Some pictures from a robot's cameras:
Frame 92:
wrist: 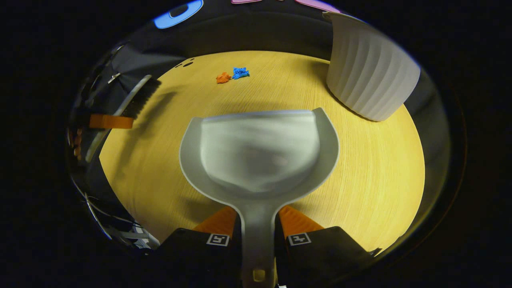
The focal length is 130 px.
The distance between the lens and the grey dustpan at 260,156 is 0.157 m.
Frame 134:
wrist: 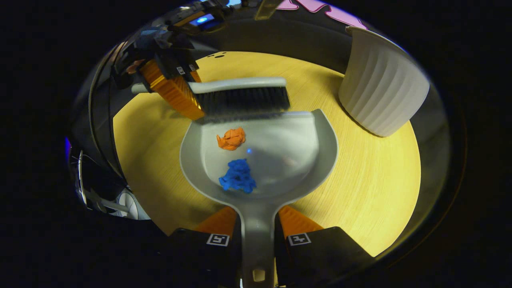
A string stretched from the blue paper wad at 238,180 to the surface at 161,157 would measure 0.144 m.
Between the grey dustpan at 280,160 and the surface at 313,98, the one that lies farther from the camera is the surface at 313,98.
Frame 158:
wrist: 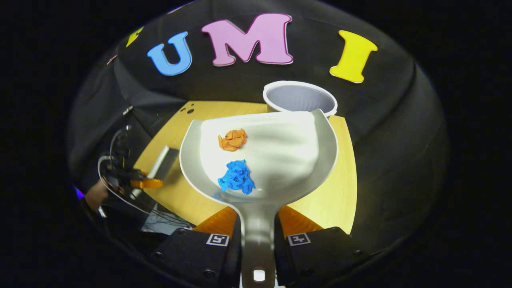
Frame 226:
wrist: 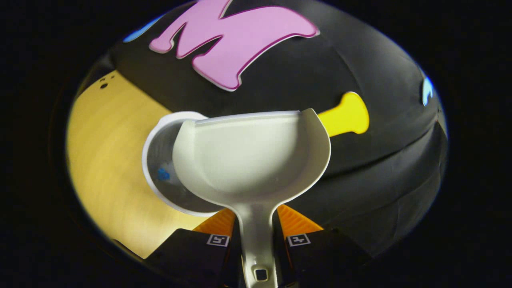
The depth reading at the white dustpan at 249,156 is 0.160 m.
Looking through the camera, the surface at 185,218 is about 0.304 m away.
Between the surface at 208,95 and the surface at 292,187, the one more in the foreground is the surface at 292,187.
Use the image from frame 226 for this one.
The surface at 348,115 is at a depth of 0.245 m.
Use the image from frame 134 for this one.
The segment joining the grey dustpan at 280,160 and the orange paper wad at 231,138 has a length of 0.071 m.
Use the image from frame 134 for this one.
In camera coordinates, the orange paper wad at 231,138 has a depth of 0.167 m.
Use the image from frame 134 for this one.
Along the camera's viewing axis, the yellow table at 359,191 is 0.124 m out.
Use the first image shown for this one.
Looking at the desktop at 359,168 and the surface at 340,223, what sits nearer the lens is the surface at 340,223.
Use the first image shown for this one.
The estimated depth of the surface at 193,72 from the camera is 0.314 m.
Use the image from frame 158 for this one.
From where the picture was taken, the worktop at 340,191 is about 0.305 m away.
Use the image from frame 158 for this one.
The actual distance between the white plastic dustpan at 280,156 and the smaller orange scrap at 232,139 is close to 0.068 m.
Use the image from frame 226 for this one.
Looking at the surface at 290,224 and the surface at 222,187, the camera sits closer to the surface at 290,224.
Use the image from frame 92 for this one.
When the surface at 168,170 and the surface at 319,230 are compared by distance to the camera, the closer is the surface at 319,230.
